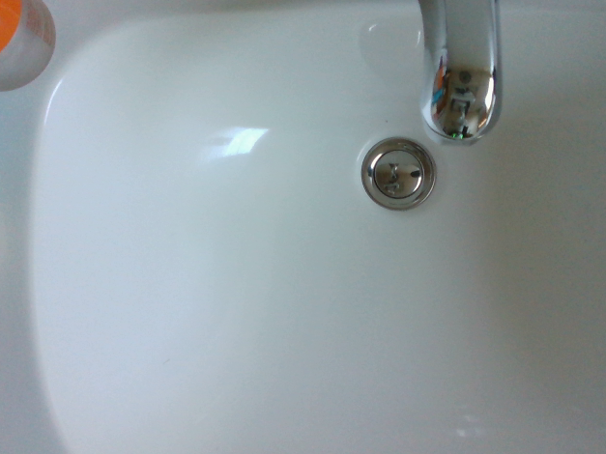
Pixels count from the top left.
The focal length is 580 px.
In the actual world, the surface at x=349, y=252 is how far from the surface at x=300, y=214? 0.034 m.
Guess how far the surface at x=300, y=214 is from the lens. 0.318 m.
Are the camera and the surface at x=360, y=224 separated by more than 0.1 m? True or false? True.
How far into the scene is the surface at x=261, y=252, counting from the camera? 0.317 m.
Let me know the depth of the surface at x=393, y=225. 0.318 m.
